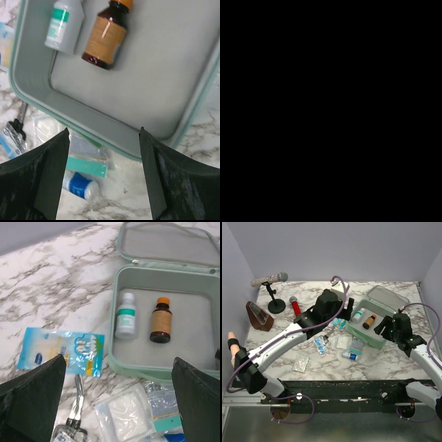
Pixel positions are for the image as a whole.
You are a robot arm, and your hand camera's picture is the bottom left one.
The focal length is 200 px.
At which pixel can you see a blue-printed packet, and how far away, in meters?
(59,350), 0.434 meters

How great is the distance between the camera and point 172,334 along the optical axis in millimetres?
456

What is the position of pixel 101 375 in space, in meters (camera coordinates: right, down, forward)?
(-0.017, 0.092, 0.429)

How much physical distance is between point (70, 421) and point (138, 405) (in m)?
0.134

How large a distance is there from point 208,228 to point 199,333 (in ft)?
1.162

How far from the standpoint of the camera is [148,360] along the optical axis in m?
0.436

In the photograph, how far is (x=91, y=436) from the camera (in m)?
0.386

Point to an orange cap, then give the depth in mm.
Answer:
(164, 300), 448 mm

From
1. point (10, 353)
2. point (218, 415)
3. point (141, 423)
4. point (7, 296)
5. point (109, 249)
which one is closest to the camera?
point (218, 415)

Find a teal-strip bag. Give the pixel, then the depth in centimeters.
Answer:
(168,418), 38.2 centimeters

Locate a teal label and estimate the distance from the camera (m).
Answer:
(126,312), 0.427 m

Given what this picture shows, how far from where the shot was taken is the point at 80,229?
0.578 m

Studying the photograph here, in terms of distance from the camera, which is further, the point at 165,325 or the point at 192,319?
the point at 192,319

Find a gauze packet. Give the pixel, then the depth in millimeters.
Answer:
(123, 415), 380 millimeters

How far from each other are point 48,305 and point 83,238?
22.1 cm

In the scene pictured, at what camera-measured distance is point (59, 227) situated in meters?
0.558

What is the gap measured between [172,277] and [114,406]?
0.302 m

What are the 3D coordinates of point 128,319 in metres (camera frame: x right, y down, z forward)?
(0.038, -0.026, 0.422)

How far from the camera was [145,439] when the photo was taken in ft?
1.245

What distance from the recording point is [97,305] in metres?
0.489

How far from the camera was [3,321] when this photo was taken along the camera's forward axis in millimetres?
475

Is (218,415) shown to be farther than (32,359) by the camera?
No
